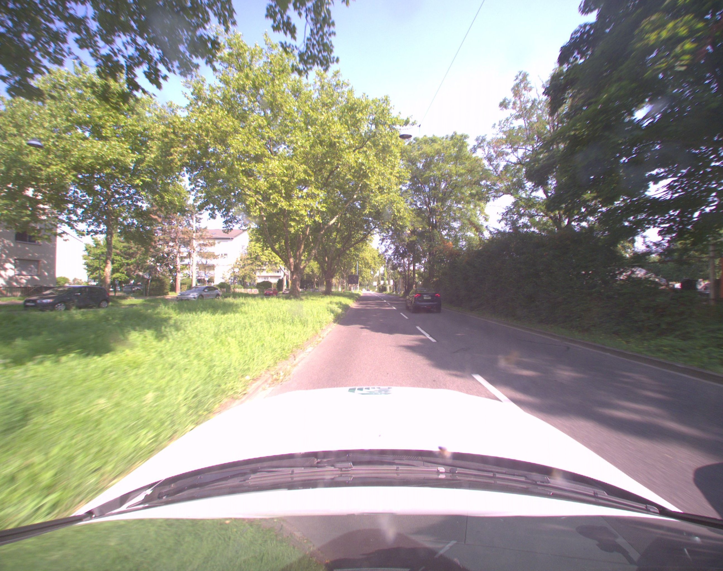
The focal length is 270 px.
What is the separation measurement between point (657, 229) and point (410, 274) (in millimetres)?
35667

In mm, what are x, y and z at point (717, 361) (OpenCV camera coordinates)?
(5989, 1305, 4612)

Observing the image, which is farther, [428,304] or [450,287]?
[450,287]

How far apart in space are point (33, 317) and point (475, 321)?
14.8 metres

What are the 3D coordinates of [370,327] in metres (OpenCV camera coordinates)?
(0.14, 1.74, 11.04)

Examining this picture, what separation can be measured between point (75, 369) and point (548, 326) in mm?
11662

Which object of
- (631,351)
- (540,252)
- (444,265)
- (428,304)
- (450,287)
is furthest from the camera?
(444,265)

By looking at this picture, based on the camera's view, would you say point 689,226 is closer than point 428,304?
Yes

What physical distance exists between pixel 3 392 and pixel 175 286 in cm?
4390

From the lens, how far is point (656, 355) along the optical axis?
214 inches

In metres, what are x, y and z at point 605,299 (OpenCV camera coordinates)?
(6.50, 0.40, 7.37)

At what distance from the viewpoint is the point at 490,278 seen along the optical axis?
12916mm

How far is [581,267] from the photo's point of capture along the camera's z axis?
793 centimetres

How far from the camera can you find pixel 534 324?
32.0 feet

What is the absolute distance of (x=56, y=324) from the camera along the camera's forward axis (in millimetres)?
6572

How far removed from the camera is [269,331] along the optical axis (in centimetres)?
717

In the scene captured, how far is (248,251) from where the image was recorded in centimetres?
6065

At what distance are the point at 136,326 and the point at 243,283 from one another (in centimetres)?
5421

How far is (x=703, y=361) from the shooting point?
4.73 metres

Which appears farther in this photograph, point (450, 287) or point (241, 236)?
point (241, 236)

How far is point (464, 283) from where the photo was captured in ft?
53.3

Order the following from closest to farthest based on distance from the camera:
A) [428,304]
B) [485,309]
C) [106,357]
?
[106,357], [485,309], [428,304]

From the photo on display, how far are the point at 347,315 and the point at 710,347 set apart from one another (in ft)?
42.6
